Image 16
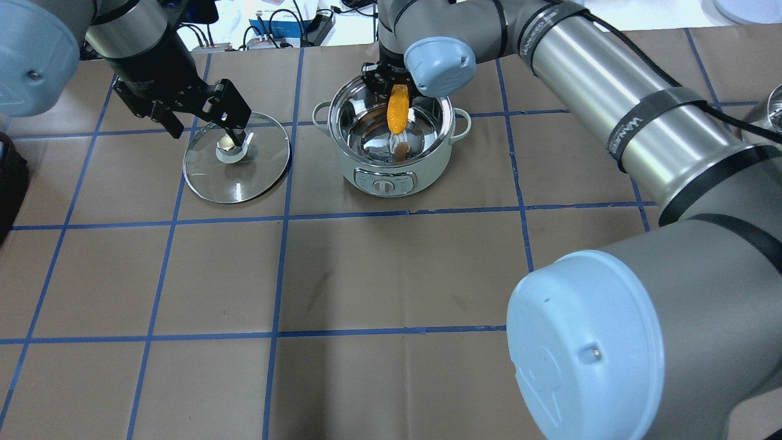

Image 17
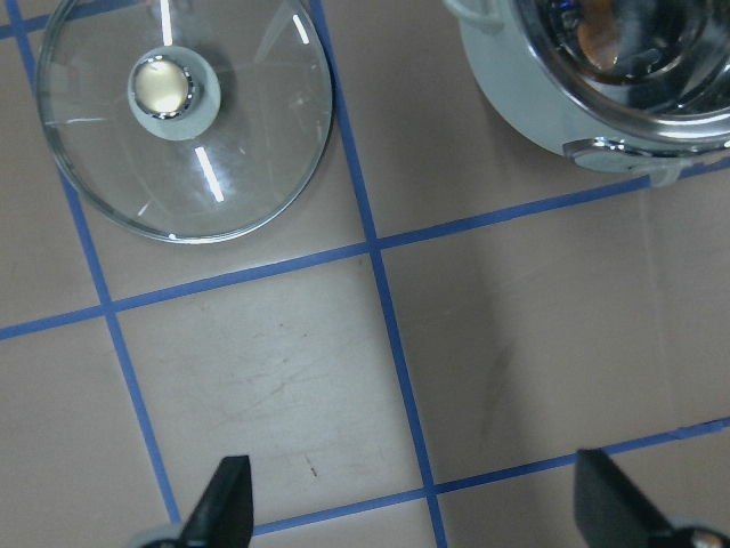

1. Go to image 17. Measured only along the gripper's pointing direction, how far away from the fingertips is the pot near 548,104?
19.5 centimetres
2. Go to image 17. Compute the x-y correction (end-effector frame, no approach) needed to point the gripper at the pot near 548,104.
10.3 centimetres to the right and 14.8 centimetres up
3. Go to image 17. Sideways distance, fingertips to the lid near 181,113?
14.8 centimetres to the left
